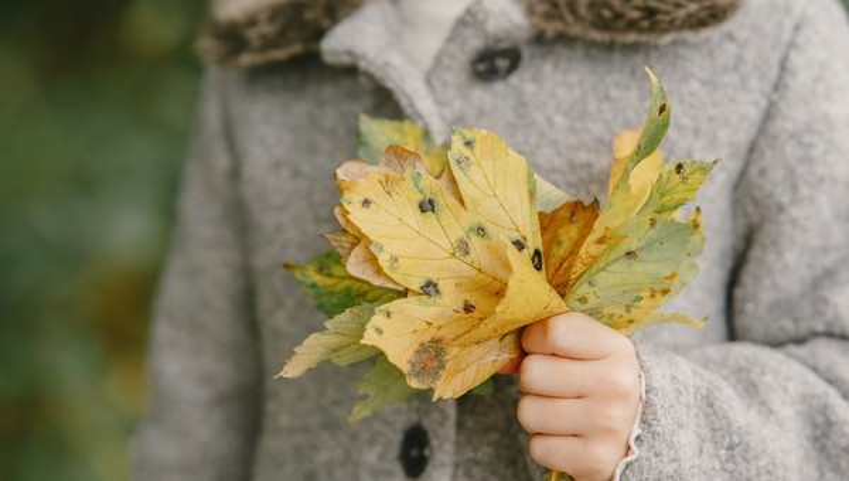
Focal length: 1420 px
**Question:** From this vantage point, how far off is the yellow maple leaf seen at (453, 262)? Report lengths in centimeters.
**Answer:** ~52.7 centimeters

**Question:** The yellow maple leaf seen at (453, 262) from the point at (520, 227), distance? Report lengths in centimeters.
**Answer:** ~2.8 centimeters

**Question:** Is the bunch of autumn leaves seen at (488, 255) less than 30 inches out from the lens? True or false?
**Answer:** true

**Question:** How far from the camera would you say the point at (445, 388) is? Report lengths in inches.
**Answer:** ~21.1 inches

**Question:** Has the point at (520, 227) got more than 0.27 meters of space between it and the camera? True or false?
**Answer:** true

